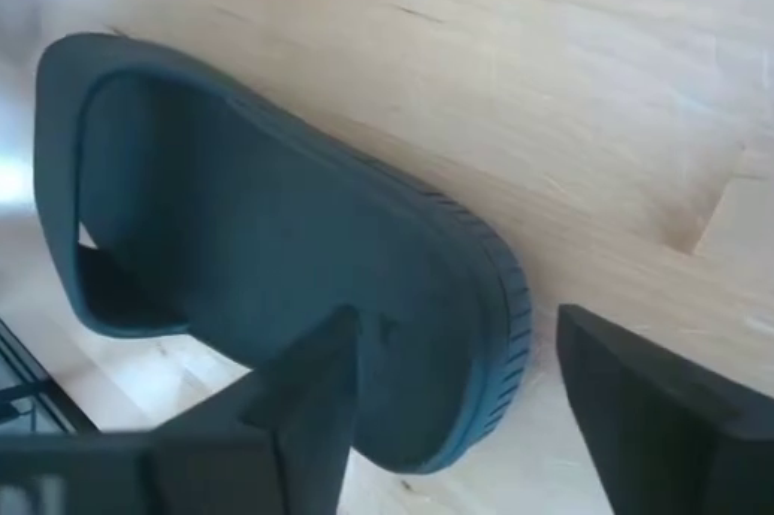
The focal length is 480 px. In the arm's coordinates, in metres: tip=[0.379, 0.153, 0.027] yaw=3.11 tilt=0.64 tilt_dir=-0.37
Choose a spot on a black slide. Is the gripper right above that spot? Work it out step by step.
Black slide: at (256, 226)
Spot straight below the gripper: (488, 316)
Gap right in the image ≈ -0.098 m
Gap up in the image ≈ 0.014 m
Image right, in the arm's axes = (cos(yaw), sin(yaw)) = (cos(3.11), sin(3.11)) = (-1.000, 0.032)
Image up, in the arm's axes = (-sin(yaw), cos(yaw)) = (-0.032, -1.000)
Move = gap right × image right + gap up × image up = -0.098 × (-1.000, 0.032) + 0.014 × (-0.032, -1.000) = (0.098, -0.017) m
New position = tip + move = (0.379, 0.153) + (0.098, -0.017) = (0.477, 0.136) m
Length of the move = √(0.098² + (-0.017)²) = 0.099 m
Lined up (within 0.02 m)? 0.099 ≥ 0.02, so no
